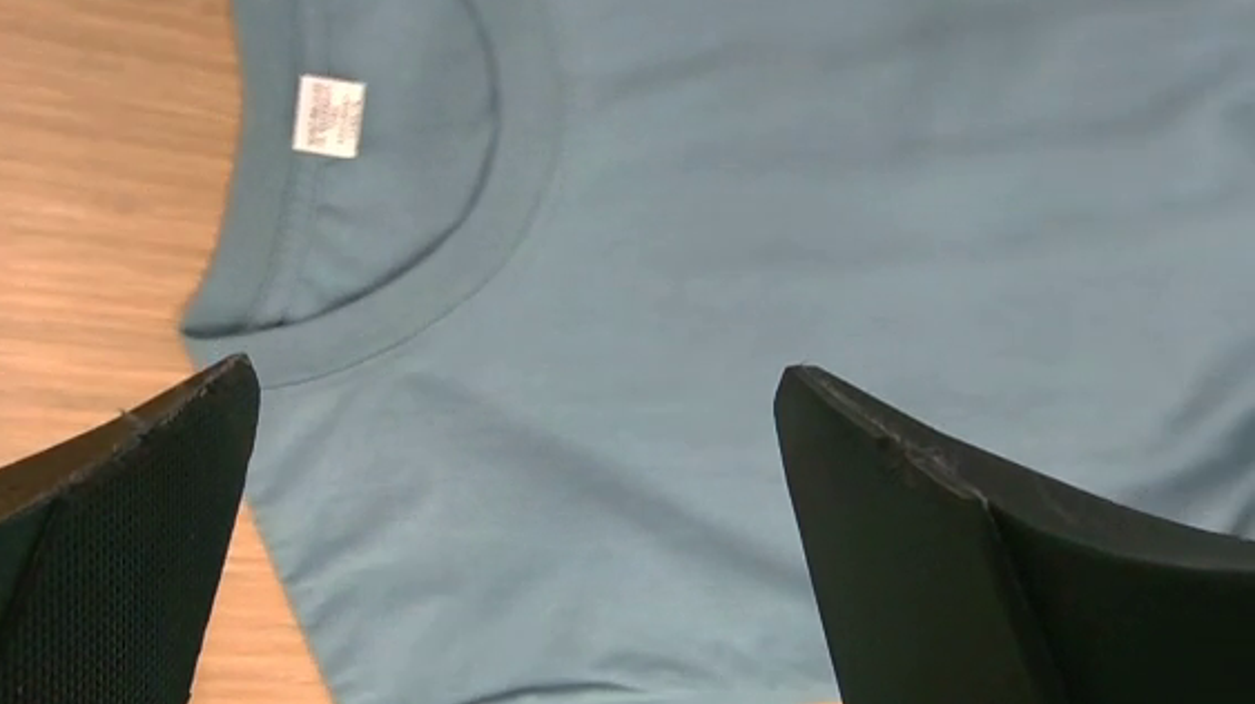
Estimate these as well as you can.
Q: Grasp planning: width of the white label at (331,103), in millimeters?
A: I'd estimate 21 millimeters.
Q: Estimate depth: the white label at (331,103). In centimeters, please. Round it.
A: Maybe 29 centimeters.
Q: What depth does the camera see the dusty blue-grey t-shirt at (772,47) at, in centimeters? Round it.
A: I'd say 33 centimeters.
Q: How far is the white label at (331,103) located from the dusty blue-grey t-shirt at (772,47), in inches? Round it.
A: About 6 inches, straight-line.
